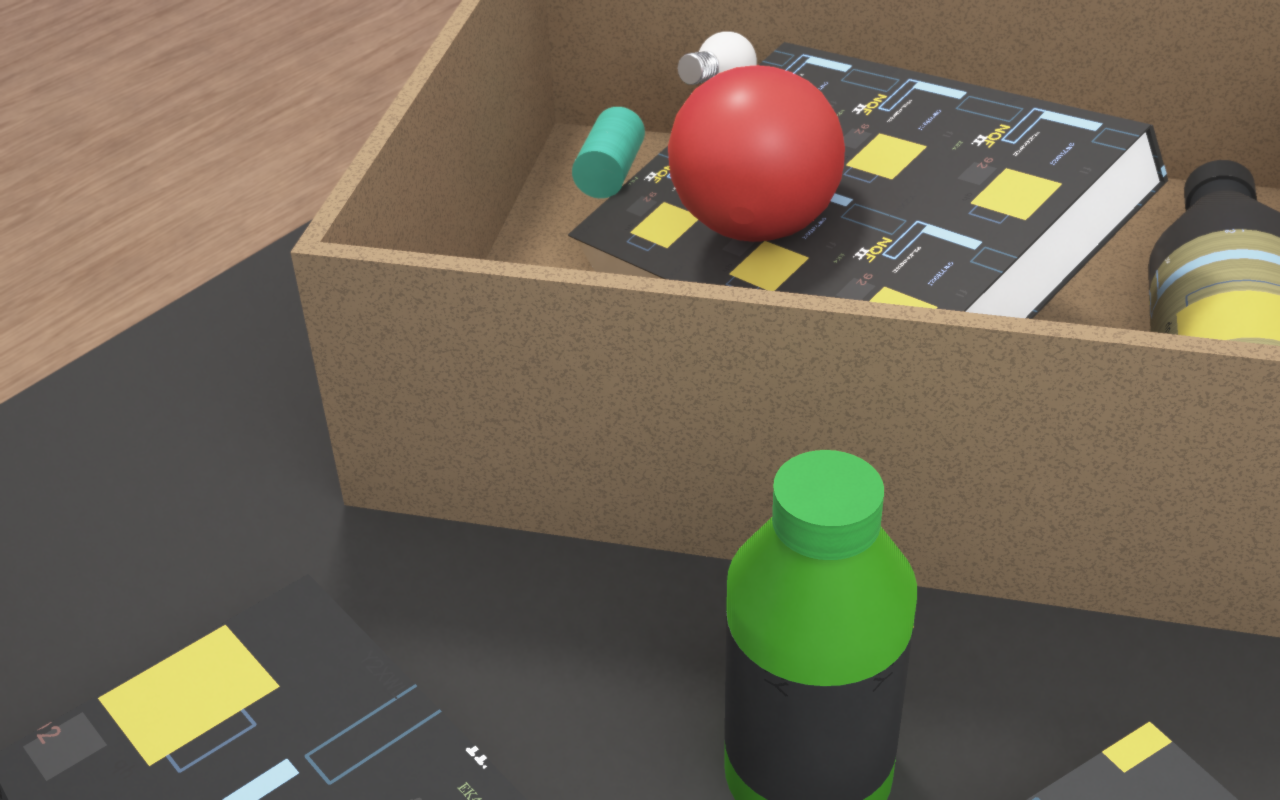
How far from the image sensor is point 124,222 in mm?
1946

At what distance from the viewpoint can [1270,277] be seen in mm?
583

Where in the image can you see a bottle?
(817,639)

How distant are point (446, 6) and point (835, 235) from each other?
6.259 feet

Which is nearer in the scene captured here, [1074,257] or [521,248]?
[1074,257]

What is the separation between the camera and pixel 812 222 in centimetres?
61.1

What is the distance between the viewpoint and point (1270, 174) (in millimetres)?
740

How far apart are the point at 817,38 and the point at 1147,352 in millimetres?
328

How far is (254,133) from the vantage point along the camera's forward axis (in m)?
2.106

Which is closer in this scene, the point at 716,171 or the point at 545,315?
the point at 545,315

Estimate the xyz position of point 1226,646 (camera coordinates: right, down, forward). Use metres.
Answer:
(0.204, 0.086, 0.532)

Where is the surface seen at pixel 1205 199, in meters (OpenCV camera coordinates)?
(0.240, -0.085, 0.649)

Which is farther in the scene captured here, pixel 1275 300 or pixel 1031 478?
pixel 1275 300

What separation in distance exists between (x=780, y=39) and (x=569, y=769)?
1.313ft

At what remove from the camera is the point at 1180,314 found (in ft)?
1.927

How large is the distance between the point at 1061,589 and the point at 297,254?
0.956 ft

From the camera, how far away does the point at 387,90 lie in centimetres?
218.8

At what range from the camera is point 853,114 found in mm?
653
